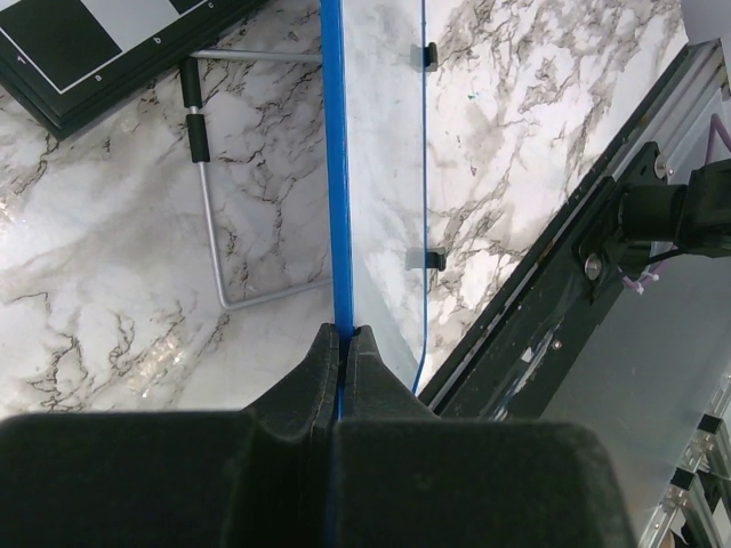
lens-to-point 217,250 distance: 27.3 centimetres
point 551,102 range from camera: 43.3 centimetres
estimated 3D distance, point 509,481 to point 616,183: 56.7 centimetres
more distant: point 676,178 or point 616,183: Point 676,178
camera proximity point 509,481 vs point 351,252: Point 509,481
